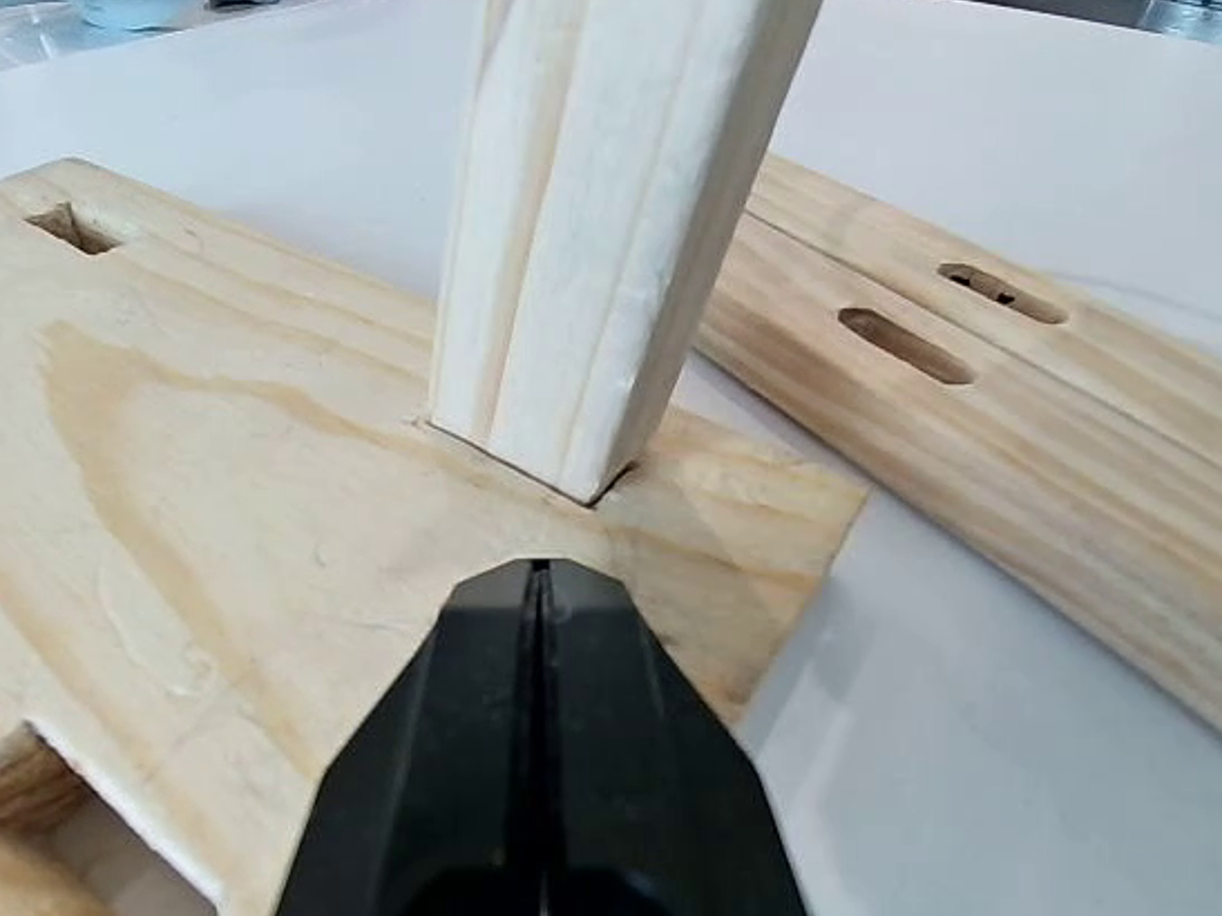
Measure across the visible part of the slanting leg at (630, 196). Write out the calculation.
Real size ≈ 4.5 cm
Edges: (469, 135), (730, 234)
Size in the image = √((730 − 469)² + (234 − 135)²) = 279 px
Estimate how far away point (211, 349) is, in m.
0.14
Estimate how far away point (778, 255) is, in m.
0.20
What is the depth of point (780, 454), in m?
0.13
